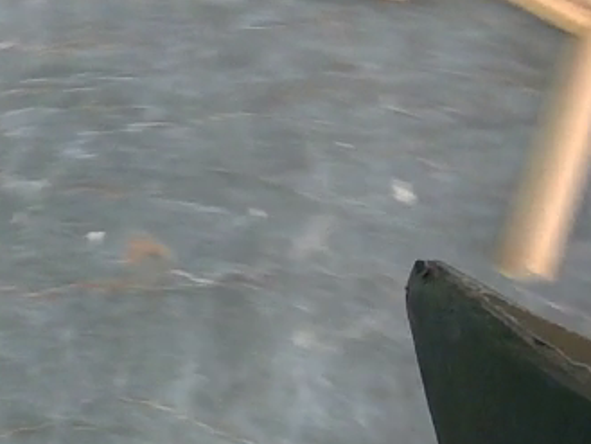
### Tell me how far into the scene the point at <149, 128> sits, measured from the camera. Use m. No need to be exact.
0.34 m.

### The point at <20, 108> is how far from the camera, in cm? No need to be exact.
33 cm.

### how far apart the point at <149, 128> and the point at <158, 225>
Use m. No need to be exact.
0.04 m.

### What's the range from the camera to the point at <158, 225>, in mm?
337 mm.

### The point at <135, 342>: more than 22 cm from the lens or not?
Yep.

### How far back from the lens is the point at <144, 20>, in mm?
349 mm.

